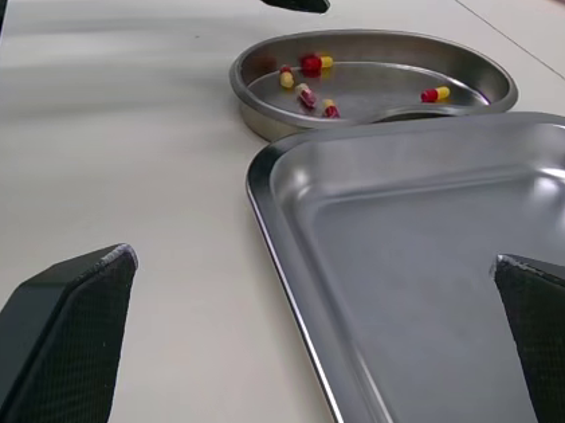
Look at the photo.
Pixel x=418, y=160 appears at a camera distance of 27.5 centimetres.
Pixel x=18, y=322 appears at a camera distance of 6.5 centimetres.
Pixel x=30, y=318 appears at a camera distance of 6.6 centimetres.
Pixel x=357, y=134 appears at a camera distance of 26.7 centimetres.
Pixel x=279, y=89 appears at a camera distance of 34.3 centimetres.
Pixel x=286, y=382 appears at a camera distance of 18.3 centimetres.
